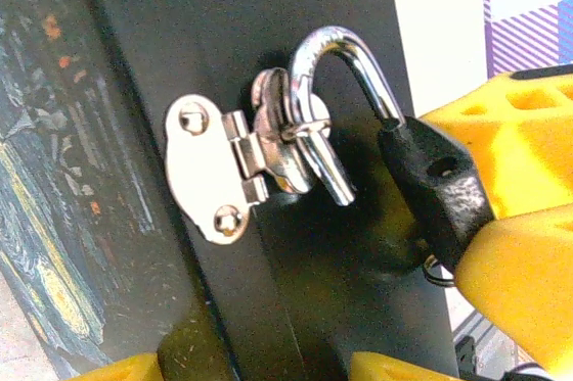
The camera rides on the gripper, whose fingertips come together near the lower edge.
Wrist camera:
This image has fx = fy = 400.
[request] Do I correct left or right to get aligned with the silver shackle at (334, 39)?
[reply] Right
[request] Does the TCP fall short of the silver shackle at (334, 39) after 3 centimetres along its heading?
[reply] No
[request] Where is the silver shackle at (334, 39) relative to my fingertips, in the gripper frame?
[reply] Right 1.4 centimetres / up 7.1 centimetres / forward 1.3 centimetres
